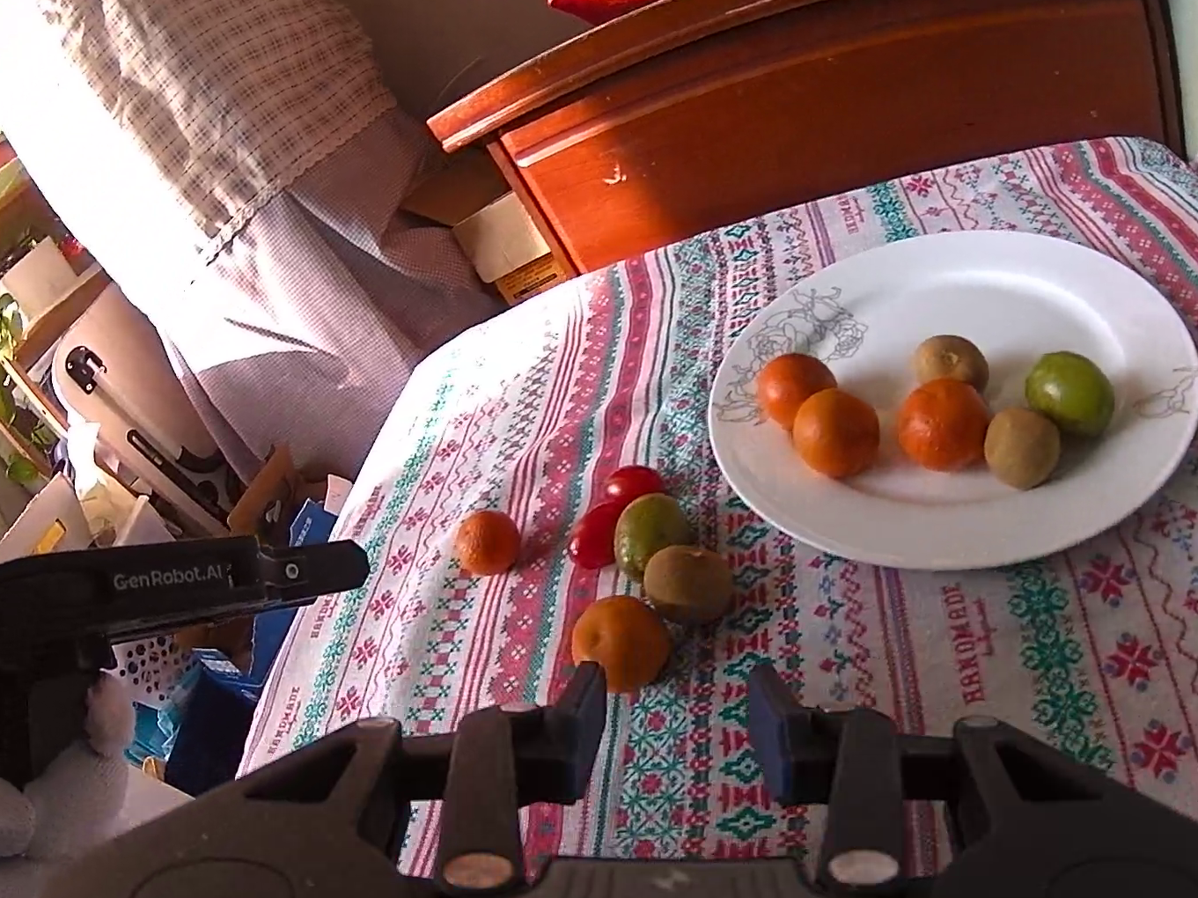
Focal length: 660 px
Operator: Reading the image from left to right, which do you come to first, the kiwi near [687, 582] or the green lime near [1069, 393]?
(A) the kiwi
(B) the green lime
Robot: A
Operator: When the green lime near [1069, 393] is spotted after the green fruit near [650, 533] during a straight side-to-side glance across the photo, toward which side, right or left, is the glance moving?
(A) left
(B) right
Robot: B
